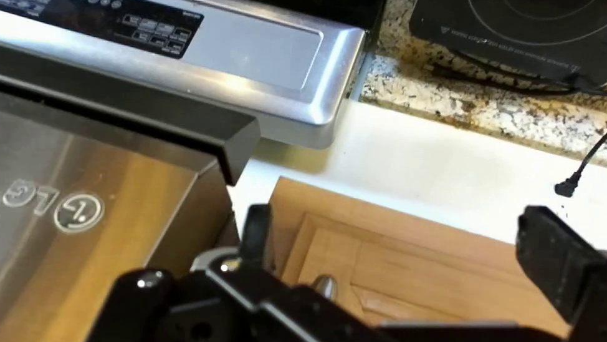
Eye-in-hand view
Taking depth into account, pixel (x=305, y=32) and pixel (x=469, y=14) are 22.5 cm apart.
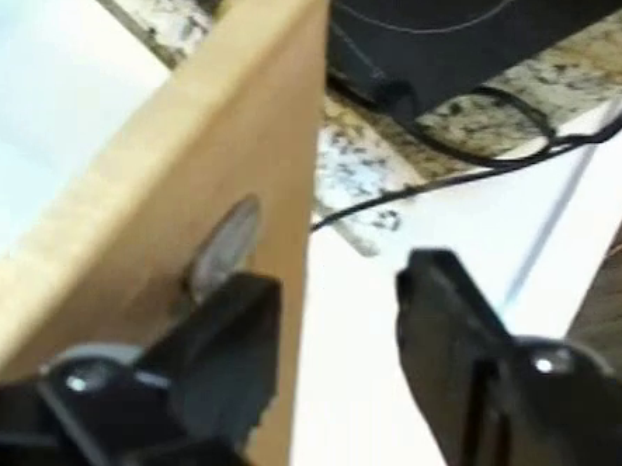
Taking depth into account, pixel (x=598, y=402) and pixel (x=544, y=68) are 75.3 cm apart.
